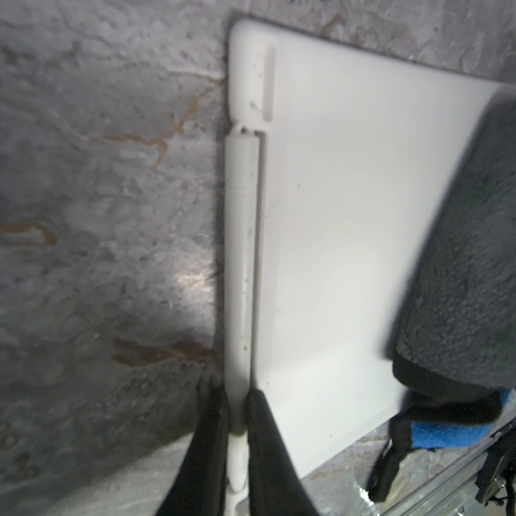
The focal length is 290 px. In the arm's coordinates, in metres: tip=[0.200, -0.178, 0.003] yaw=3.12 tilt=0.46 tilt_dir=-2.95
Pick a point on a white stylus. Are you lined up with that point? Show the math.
White stylus: pixel (242, 268)
Going straight down, the gripper lands at: (238, 412)
Gap right in the picture ≈ 0.001 m
Gap up in the picture ≈ 0.050 m
Picture right, in the arm's axes = (cos(yaw), sin(yaw)) = (cos(3.12), sin(3.12)) = (-1.000, 0.022)
Picture up, in the arm's axes = (-sin(yaw), cos(yaw)) = (-0.022, -1.000)
Move = gap right × picture right + gap up × picture up = 0.001 × (-1.000, 0.022) + 0.050 × (-0.022, -1.000) = (-0.002, -0.050) m
New position = tip + move = (0.200, -0.178) + (-0.002, -0.050) = (0.198, -0.228) m
Length of the move = √((-0.002)² + (-0.050)²) = 0.050 m
Lined up (within 0.02 m)? 0.050 ≥ 0.02, so no
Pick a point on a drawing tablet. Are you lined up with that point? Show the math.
Drawing tablet: pixel (329, 224)
Going straight down, the gripper lands at: (238, 412)
Gap right in the picture ≈ 0.031 m
Gap up in the picture ≈ 0.057 m
Picture right, in the arm's axes = (cos(yaw), sin(yaw)) = (cos(3.12), sin(3.12)) = (-1.000, 0.022)
Picture up, in the arm's axes = (-sin(yaw), cos(yaw)) = (-0.022, -1.000)
Move = gap right × picture right + gap up × picture up = 0.031 × (-1.000, 0.022) + 0.057 × (-0.022, -1.000) = (-0.032, -0.056) m
New position = tip + move = (0.200, -0.178) + (-0.032, -0.056) = (0.168, -0.234) m
Length of the move = √((-0.032)² + (-0.056)²) = 0.064 m
Lined up (within 0.02 m)? 0.064 ≥ 0.02, so no
